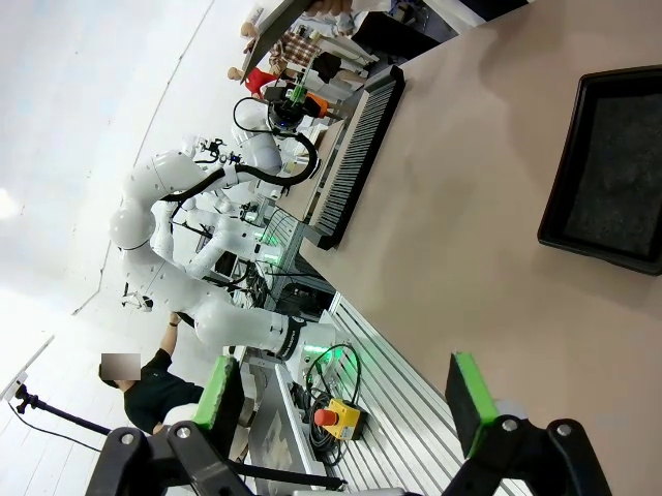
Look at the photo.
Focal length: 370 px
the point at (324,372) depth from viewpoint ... 101.5 cm
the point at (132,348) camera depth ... 413.0 cm
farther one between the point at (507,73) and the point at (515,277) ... the point at (507,73)
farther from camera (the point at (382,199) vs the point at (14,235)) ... the point at (14,235)
